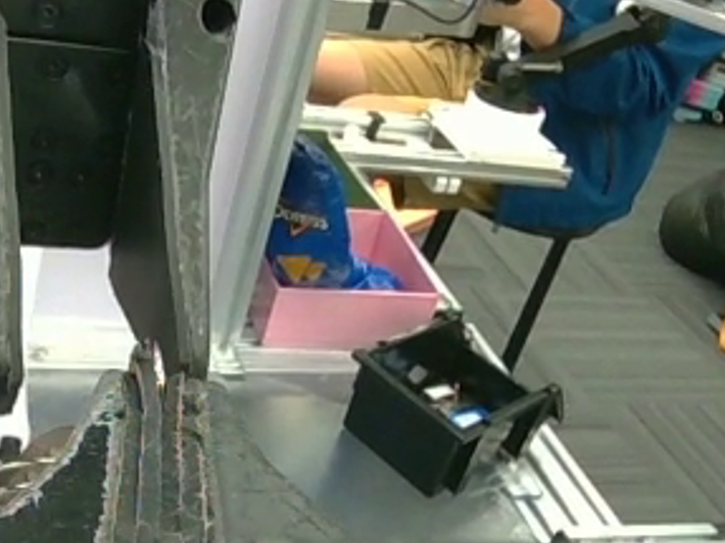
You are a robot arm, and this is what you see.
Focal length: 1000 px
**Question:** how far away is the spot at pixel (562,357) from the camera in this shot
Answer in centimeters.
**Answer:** 277.0 centimeters

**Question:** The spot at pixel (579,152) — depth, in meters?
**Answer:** 1.613 meters

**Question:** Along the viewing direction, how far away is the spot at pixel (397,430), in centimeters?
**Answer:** 83.3 centimeters

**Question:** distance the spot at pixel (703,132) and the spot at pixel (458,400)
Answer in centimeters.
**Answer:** 425.9 centimeters

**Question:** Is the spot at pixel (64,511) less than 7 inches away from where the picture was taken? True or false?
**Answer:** True

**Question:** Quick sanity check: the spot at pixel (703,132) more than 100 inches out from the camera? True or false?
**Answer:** True

